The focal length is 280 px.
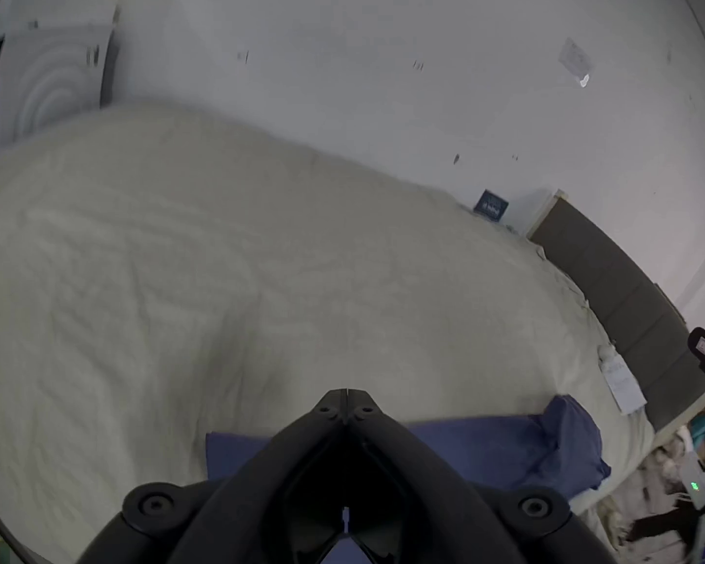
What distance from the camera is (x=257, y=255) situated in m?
0.30

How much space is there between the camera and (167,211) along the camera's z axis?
0.27 metres

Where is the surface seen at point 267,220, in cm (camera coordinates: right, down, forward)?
(-11.0, -7.8, 33.9)

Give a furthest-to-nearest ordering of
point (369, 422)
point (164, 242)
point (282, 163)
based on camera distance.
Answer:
point (282, 163)
point (164, 242)
point (369, 422)

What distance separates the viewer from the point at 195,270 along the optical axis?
0.25 m

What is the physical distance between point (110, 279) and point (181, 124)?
352mm

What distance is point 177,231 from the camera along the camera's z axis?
264 millimetres

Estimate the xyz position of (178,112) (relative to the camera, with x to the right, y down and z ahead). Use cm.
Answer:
(-34.4, -33.2, 40.6)

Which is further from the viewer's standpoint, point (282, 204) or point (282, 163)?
point (282, 163)

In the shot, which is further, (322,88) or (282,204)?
(322,88)

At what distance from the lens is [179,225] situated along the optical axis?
270mm

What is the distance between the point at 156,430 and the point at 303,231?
28.3 cm

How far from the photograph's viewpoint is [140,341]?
7.23 inches

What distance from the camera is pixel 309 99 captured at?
507mm

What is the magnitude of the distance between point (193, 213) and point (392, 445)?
0.32m

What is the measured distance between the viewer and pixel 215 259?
0.27 meters

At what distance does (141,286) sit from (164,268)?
1.22 inches

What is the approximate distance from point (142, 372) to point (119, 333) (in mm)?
42

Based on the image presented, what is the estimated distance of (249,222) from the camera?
12.72 inches

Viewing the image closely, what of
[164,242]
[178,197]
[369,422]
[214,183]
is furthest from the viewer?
[214,183]

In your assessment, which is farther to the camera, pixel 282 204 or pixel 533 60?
pixel 533 60

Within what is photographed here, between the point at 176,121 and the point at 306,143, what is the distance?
0.922 feet

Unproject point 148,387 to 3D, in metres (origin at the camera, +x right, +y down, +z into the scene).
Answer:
(-0.155, 0.082, 0.164)
